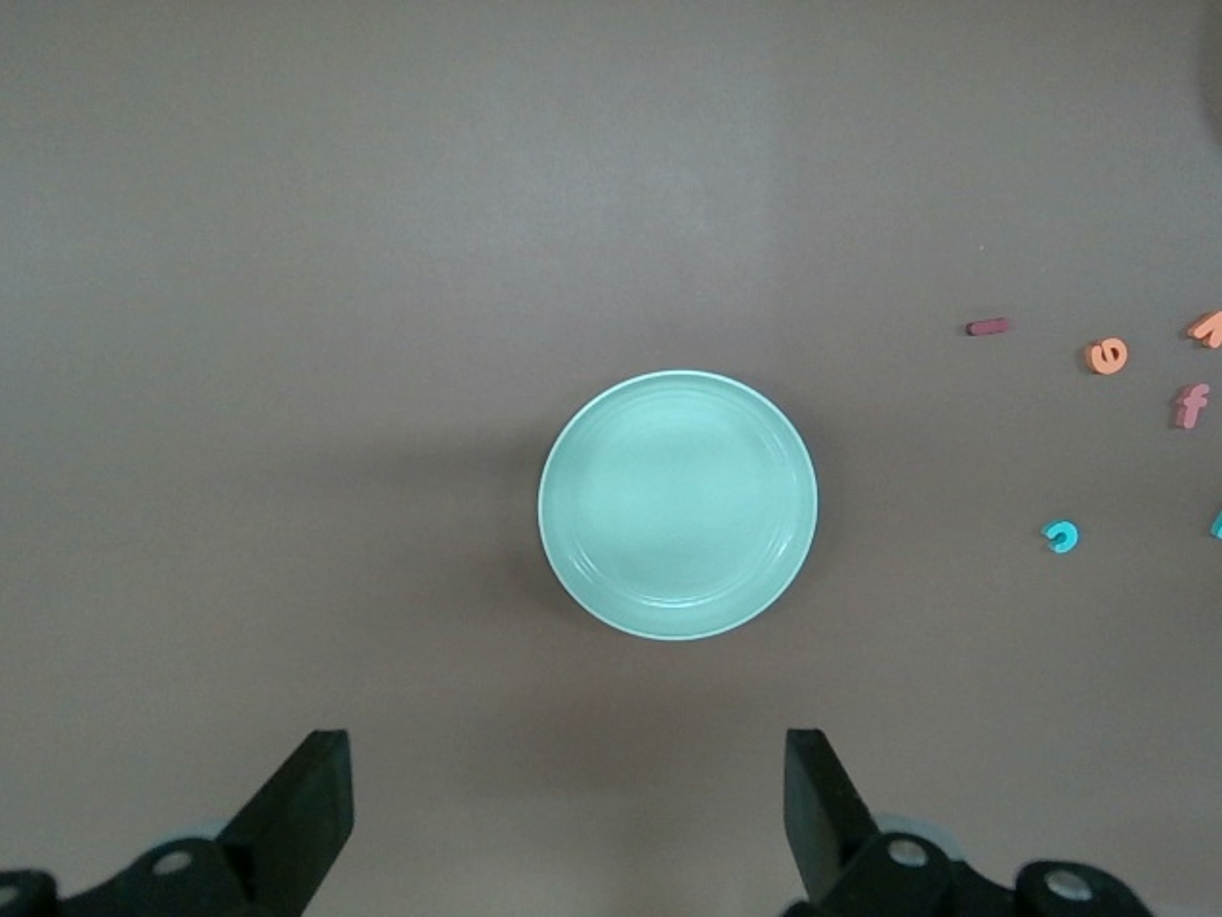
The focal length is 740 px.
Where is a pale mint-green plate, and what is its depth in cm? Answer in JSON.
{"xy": [676, 488], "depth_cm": 53.8}
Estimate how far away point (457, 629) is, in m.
0.560
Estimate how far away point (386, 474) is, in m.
0.533
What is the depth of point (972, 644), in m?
0.577
